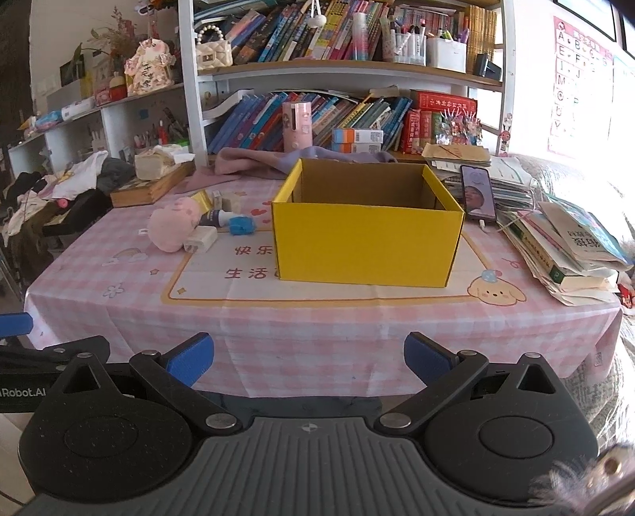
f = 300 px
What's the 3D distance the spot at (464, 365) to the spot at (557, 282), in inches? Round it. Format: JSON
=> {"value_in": 19}
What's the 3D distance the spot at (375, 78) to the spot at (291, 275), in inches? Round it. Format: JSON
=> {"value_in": 32}
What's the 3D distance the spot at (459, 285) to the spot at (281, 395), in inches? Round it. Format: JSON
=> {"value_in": 13}
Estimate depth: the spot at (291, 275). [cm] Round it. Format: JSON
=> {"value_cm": 41}
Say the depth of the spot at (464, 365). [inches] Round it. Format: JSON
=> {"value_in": 3}
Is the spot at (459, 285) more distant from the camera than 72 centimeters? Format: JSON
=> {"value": false}
